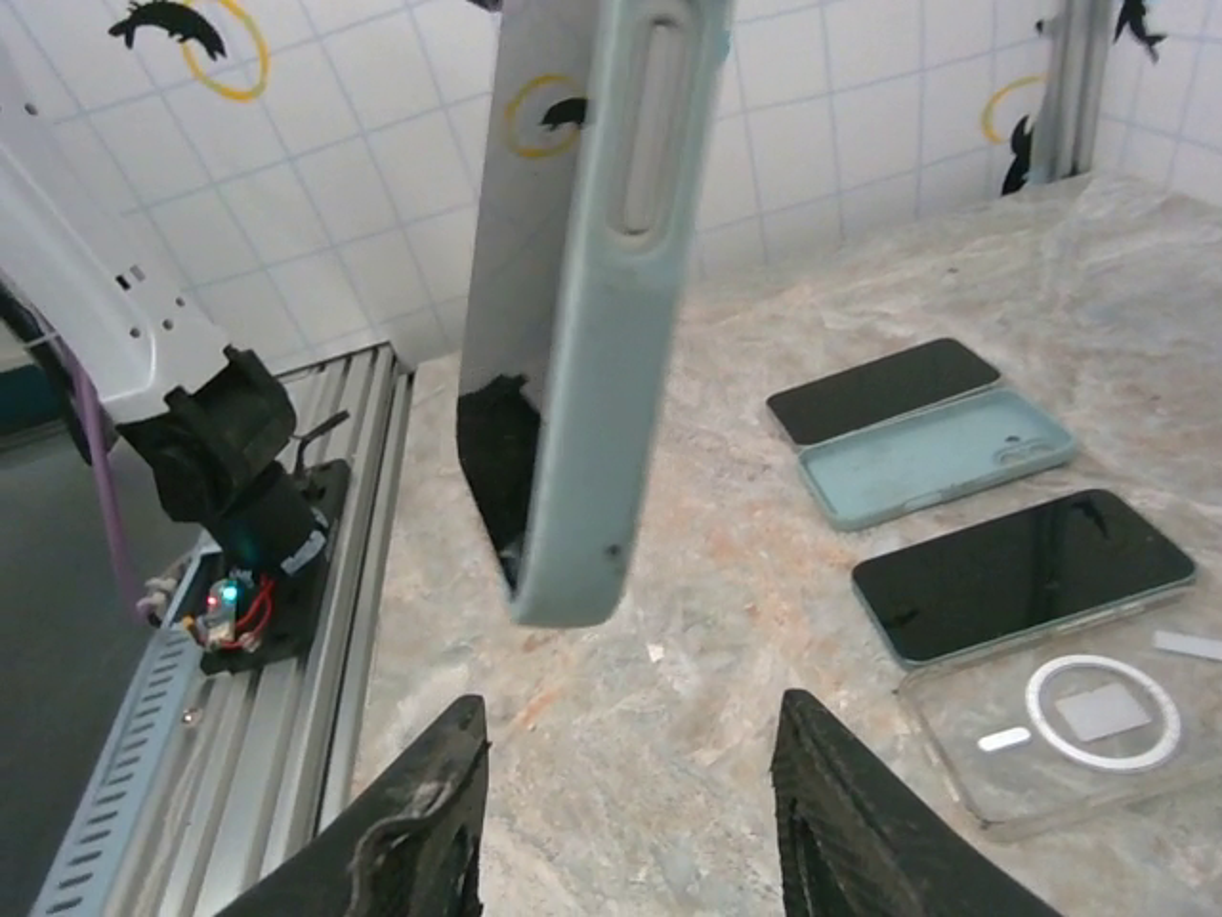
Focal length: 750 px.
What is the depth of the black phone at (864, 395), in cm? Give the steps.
Physical span ≈ 14.4 cm
Opposite edges: (781, 423), (980, 357)
Span in the image = √((980 − 781)² + (423 − 357)²) = 210 px
Depth = focal length × physical span ÷ span in the image = 750 × 14.4 ÷ 210 = 51.4 cm
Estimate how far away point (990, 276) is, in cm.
61.1
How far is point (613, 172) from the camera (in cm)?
6.3
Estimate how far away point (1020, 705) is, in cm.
32.2
